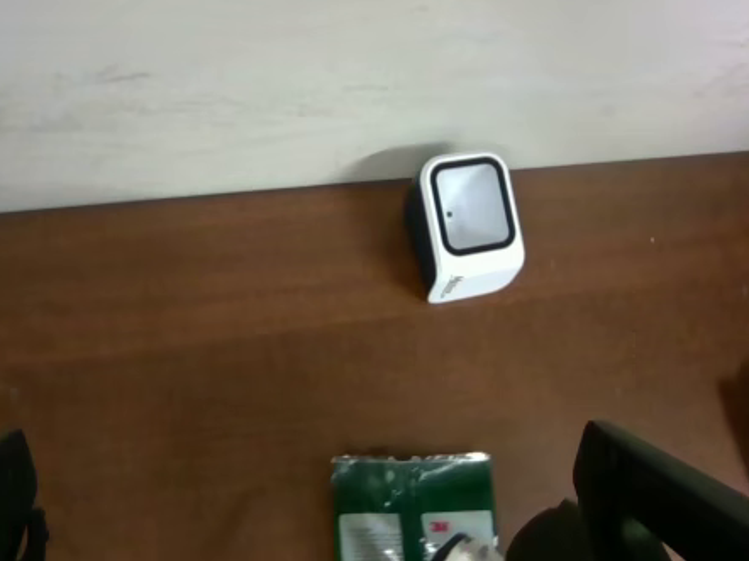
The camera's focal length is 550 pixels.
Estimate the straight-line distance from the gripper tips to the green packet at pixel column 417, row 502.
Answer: ~41.2cm
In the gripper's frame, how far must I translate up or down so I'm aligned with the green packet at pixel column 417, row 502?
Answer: 31.2cm down
